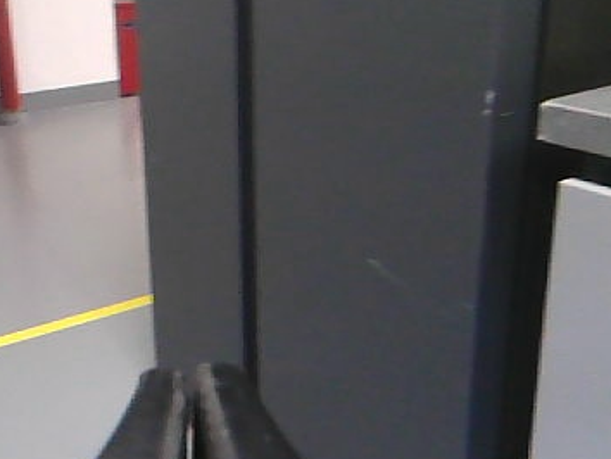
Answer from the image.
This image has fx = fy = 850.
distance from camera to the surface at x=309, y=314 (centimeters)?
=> About 130.4 cm from the camera.
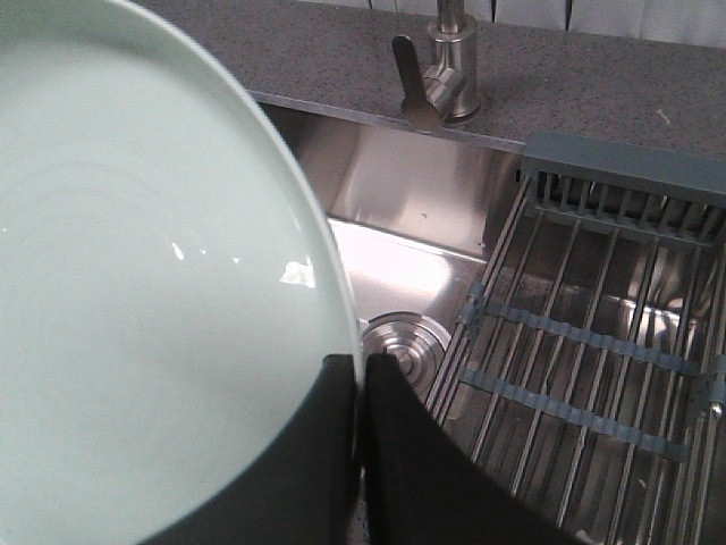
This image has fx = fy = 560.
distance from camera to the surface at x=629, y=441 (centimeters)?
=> About 43.8 cm from the camera.
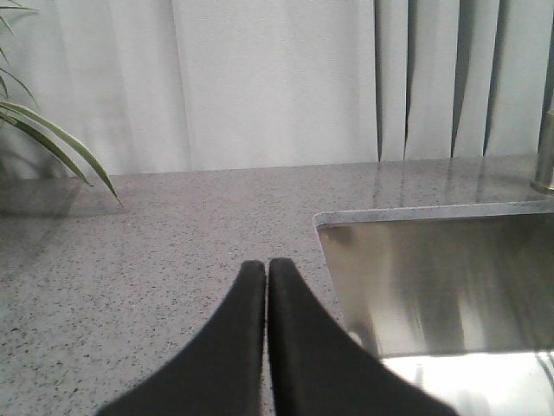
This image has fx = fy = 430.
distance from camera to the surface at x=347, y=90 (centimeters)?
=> About 59.5 cm from the camera.
